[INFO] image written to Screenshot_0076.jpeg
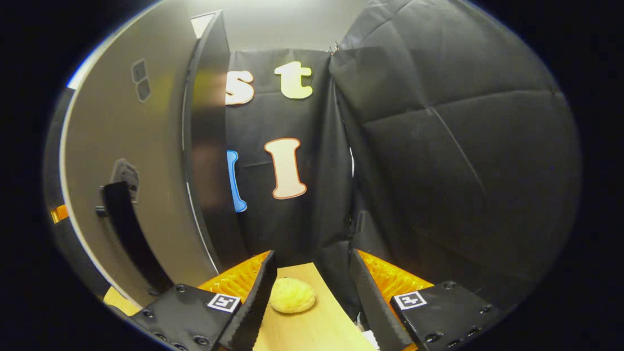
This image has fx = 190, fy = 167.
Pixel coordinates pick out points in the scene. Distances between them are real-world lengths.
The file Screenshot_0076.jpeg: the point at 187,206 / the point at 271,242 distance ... 66.1 centimetres
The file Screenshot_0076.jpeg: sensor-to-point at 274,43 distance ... 79.3 centimetres
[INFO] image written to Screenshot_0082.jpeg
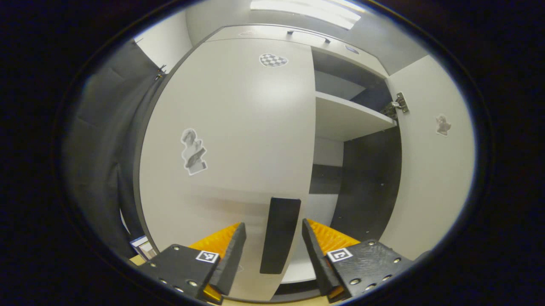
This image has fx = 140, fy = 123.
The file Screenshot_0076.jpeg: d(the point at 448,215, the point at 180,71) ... 65.9 centimetres
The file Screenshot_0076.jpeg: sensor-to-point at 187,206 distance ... 26.2 centimetres
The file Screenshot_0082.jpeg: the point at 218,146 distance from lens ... 16.2 centimetres
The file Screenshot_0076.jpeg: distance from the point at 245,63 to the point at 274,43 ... 26.2 centimetres
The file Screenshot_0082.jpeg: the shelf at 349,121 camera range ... 30.6 centimetres
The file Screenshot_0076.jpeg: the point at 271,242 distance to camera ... 83.9 centimetres
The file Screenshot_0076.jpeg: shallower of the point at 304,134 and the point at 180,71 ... the point at 180,71
